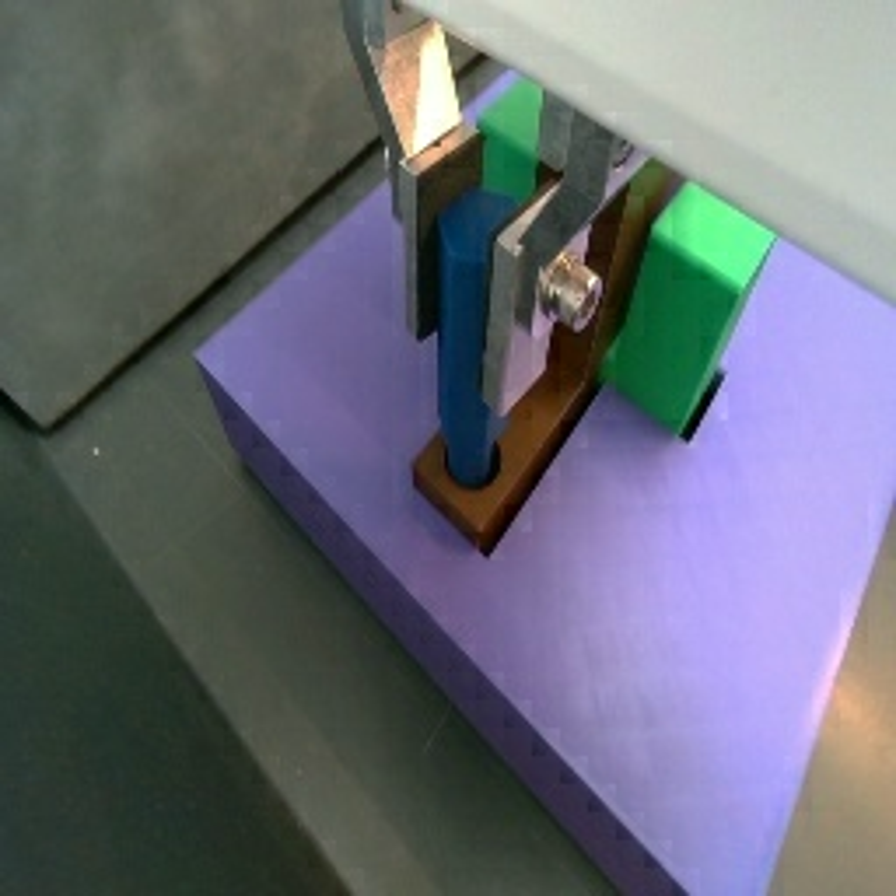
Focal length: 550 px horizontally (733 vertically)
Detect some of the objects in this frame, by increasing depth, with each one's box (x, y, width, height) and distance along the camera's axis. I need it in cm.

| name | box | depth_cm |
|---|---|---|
| green block | [602, 186, 172, 248] | 16.2 |
| purple block | [200, 189, 696, 707] | 16.7 |
| brown plastic bracket | [413, 161, 266, 395] | 19.1 |
| green block | [476, 80, 66, 123] | 19.2 |

